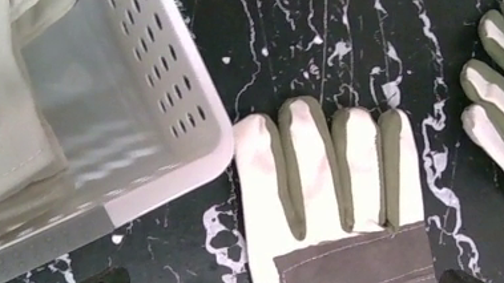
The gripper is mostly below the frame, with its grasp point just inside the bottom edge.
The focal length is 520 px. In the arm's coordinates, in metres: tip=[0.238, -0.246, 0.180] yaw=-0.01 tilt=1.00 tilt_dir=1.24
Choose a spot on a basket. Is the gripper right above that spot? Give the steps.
Basket: pixel (129, 102)
Spot straight below the gripper: (158, 261)
Gap right in the image ≈ -0.019 m
Gap up in the image ≈ 0.089 m
Image right, in the arm's axes = (cos(yaw), sin(yaw)) = (cos(-0.01), sin(-0.01)) = (1.000, -0.010)
Image up, in the arm's axes = (-sin(yaw), cos(yaw)) = (0.010, 1.000)
Move = gap right · image right + gap up · image up = -0.019 · (1.000, -0.010) + 0.089 · (0.010, 1.000) = (-0.018, 0.089) m
Goal = tip + move = (0.238, -0.246) + (-0.018, 0.089) = (0.220, -0.157) m
Distance to move = √((-0.018)² + 0.089²) = 0.091 m
Lined up (within 0.02 m)? 0.091 ≥ 0.02, so no
